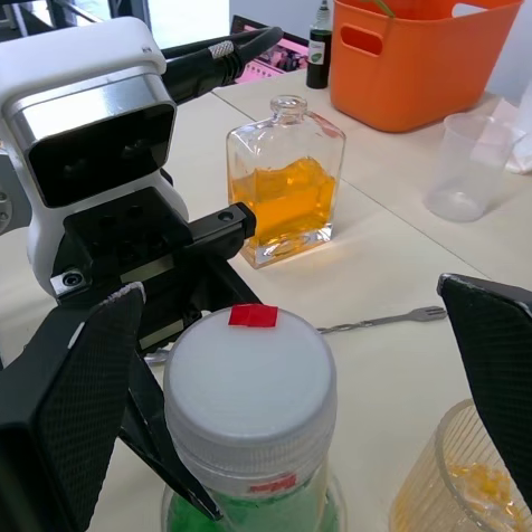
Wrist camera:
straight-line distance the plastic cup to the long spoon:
194 mm
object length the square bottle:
145 mm
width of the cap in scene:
34 mm
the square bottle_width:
100 mm
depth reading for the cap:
90 mm
